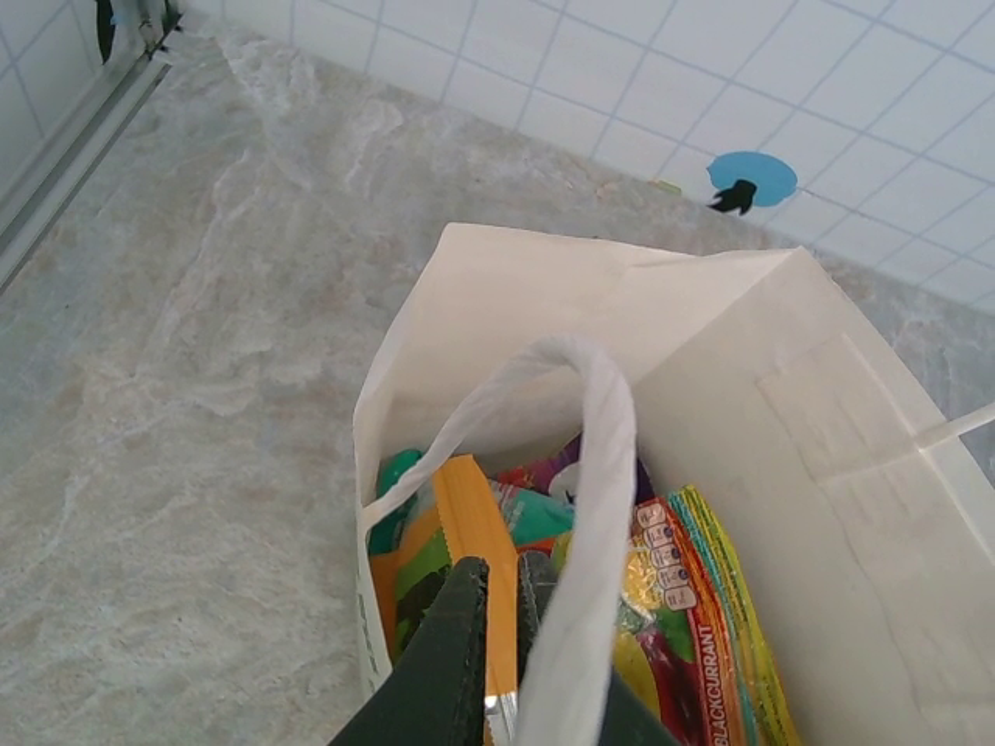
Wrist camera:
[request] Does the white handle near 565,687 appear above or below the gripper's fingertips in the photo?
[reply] below
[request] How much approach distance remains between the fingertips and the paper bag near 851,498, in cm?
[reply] 9 centimeters
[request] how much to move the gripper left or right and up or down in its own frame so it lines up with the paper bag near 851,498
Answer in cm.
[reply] 12 centimeters right, 6 centimeters down
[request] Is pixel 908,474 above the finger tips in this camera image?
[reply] yes
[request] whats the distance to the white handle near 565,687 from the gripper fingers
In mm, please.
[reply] 38 millimeters
